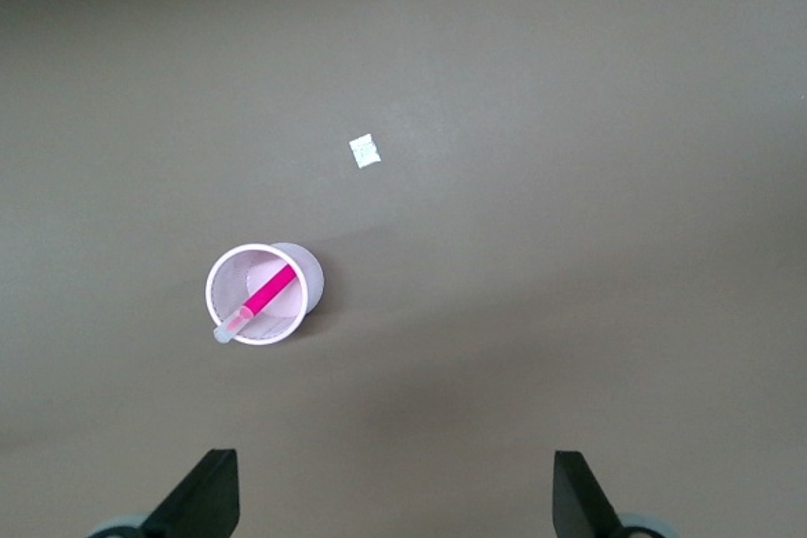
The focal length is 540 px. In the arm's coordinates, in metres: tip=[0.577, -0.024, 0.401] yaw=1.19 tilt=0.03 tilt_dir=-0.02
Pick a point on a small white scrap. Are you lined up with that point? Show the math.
Small white scrap: pixel (364, 151)
Going straight down, the gripper lands at: (418, 276)
Offset right in the picture ≈ -0.051 m
Offset up in the picture ≈ 0.130 m
Picture right, in the arm's axes = (cos(yaw), sin(yaw)) = (cos(1.19), sin(1.19)) = (0.372, 0.928)
Picture up, in the arm's axes = (-sin(yaw), cos(yaw)) = (-0.928, 0.372)
Move = offset right × picture right + offset up × picture up = -0.051 × (0.372, 0.928) + 0.130 × (-0.928, 0.372) = (-0.140, 0.001) m
New position = tip + move = (0.577, -0.024) + (-0.140, 0.001) = (0.437, -0.023) m
Distance to move = √((-0.140)² + 0.001²) = 0.140 m
Lined up (within 0.02 m)? 0.140 ≥ 0.02, so no
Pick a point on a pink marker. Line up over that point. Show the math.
Pink marker: pixel (221, 334)
Going straight down, the gripper lands at: (418, 276)
Offset right in the picture ≈ -0.167 m
Offset up in the picture ≈ -0.030 m
Picture right, in the arm's axes = (cos(yaw), sin(yaw)) = (cos(1.19), sin(1.19)) = (0.372, 0.928)
Picture up, in the arm's axes = (-sin(yaw), cos(yaw)) = (-0.928, 0.372)
Move = offset right × picture right + offset up × picture up = -0.167 × (0.372, 0.928) + (-0.030) × (-0.928, 0.372) = (-0.034, -0.166) m
New position = tip + move = (0.577, -0.024) + (-0.034, -0.166) = (0.543, -0.190) m
Distance to move = √((-0.034)² + (-0.166)²) = 0.169 m
Lined up before moving (within 0.02 m)? 0.169 ≥ 0.02, so no
